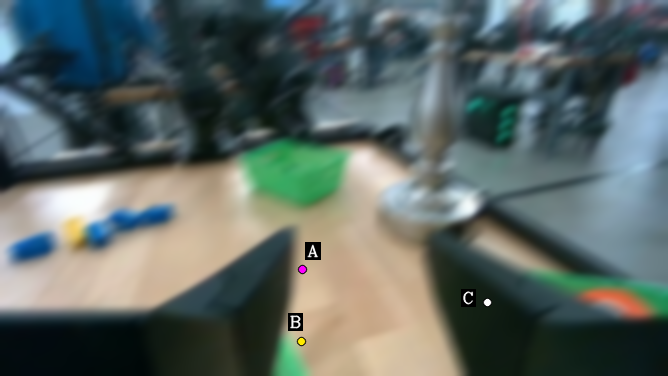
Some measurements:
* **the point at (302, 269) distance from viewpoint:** 367 millimetres
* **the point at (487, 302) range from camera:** 72 millimetres
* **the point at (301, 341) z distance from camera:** 280 millimetres
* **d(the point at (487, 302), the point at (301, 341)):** 239 millimetres
